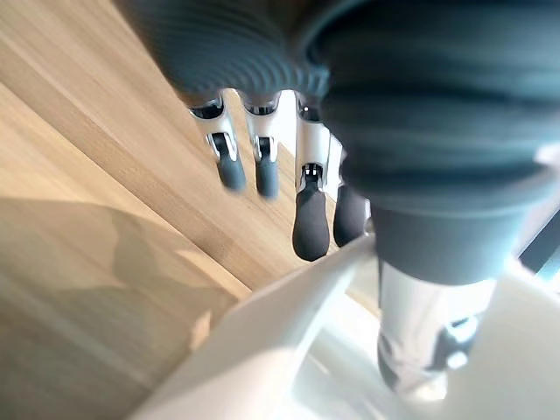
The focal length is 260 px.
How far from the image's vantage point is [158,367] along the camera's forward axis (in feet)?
0.228

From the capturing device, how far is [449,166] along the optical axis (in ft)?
0.151

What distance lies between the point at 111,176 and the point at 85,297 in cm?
5.4

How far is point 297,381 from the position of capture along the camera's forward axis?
12.1 cm

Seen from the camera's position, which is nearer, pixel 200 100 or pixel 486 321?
pixel 200 100

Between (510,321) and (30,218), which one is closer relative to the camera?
(30,218)

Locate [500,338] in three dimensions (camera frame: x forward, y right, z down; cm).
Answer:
(11.7, 9.4, 5.3)

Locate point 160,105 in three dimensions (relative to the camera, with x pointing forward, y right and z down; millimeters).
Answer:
(107, -52, -46)

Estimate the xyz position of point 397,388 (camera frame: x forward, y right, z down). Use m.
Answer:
(0.077, 0.032, 0.050)

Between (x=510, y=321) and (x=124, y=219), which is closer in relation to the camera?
(x=124, y=219)

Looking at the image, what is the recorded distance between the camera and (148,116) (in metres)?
0.106

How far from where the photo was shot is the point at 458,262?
0.180ft

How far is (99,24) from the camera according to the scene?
98mm

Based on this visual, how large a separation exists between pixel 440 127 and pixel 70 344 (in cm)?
8.3

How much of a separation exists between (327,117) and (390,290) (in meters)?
0.045

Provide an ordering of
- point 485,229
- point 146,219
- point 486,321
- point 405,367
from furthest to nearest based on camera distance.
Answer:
1. point 486,321
2. point 146,219
3. point 405,367
4. point 485,229

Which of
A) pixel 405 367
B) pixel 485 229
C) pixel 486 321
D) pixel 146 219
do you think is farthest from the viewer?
pixel 486 321

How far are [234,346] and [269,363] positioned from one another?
0.053ft

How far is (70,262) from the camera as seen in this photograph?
67 mm

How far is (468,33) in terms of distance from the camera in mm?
36

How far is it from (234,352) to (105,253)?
0.047 meters

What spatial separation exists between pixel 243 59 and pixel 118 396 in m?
0.085

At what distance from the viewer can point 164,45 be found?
0.067 meters
